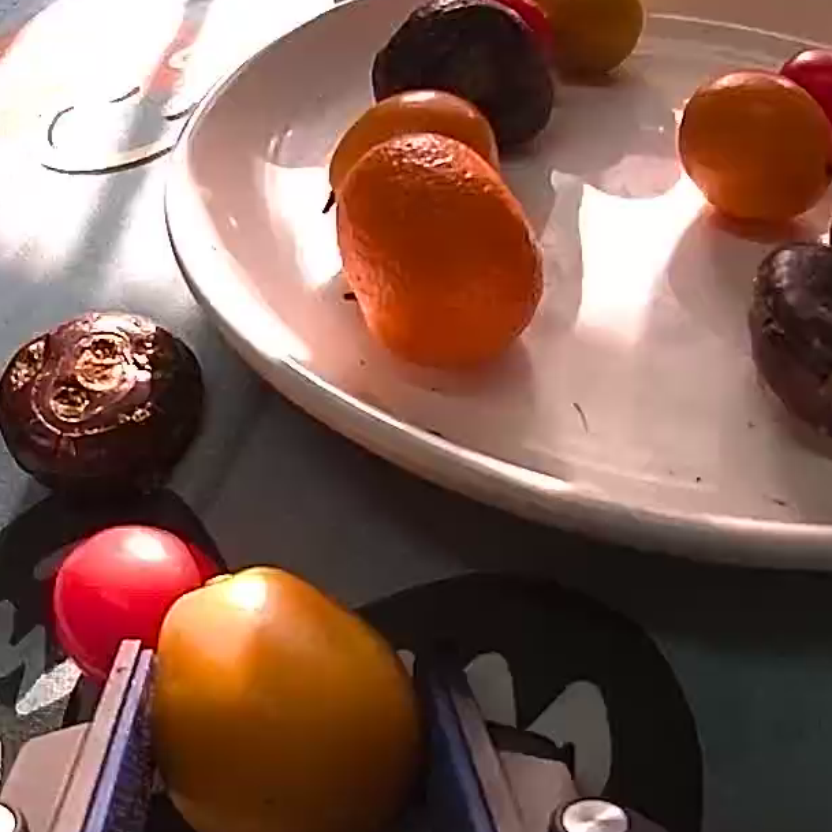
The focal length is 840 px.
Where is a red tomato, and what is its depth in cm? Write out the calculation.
Pixel: (120, 594)
Endpoints: (55, 632), (192, 543)
Span in the image = √((192 − 55)² + (632 − 543)²) = 163 px
Actual span ≈ 2.7 cm
Distance from the camera = focal length × actual span / span in the image = 840 × 2.7 / 163 = 13.9 cm
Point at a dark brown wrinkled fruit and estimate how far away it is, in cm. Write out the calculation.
Pixel: (100, 396)
Endpoints: (40, 484), (158, 324)
Span in the image = √((158 − 40)² + (484 − 324)²) = 199 px
Actual span ≈ 4.2 cm
Distance from the camera = focal length × actual span / span in the image = 840 × 4.2 / 199 = 17.7 cm
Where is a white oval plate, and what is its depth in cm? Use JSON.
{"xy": [646, 383], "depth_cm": 15.4}
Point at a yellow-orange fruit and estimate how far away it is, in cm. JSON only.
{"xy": [284, 724], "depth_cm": 10.1}
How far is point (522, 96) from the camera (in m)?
0.200
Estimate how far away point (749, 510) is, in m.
0.128
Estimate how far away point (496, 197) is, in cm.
13.8
